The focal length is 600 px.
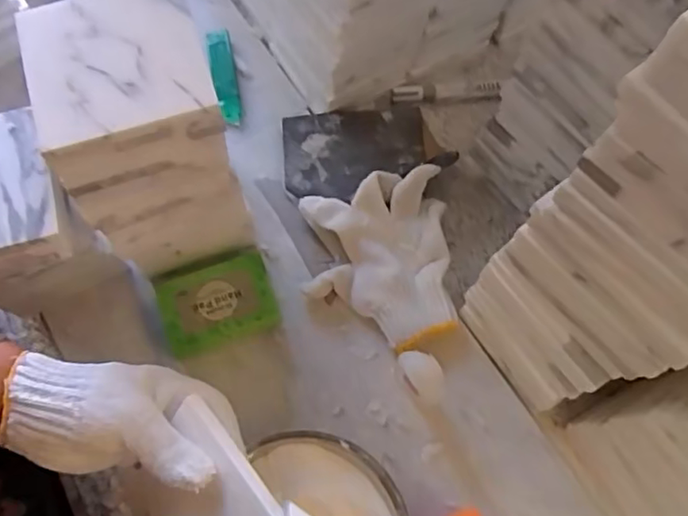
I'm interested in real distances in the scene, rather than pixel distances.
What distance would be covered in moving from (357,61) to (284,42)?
9.8 cm

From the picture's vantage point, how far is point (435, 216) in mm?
536

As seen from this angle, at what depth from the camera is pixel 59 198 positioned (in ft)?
1.28

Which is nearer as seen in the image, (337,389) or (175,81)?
(175,81)

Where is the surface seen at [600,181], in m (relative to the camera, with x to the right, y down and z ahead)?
(0.110, -0.033, 0.266)

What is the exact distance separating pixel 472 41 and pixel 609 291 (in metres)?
0.40

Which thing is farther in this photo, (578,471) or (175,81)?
(578,471)

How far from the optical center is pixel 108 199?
375 millimetres

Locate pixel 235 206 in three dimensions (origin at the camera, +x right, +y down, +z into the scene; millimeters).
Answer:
(-83, -40, 454)

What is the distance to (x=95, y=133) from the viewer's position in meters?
0.32

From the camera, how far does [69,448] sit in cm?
34.9

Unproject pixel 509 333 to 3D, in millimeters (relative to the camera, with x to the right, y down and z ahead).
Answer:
(123, 57, 459)

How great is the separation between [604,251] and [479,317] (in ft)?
0.67

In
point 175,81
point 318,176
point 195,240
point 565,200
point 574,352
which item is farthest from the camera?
point 318,176

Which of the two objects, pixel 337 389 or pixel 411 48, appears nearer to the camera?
pixel 337 389

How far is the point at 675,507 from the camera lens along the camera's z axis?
40.1 centimetres

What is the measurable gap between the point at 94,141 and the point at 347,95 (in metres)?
0.31

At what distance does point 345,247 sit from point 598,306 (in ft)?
0.79

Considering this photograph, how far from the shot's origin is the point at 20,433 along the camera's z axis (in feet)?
1.13

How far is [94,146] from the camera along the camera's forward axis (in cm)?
32.6

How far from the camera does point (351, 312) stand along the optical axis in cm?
52.2

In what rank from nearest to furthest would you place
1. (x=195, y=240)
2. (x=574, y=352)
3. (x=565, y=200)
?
(x=565, y=200), (x=574, y=352), (x=195, y=240)

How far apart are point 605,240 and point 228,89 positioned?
422 millimetres
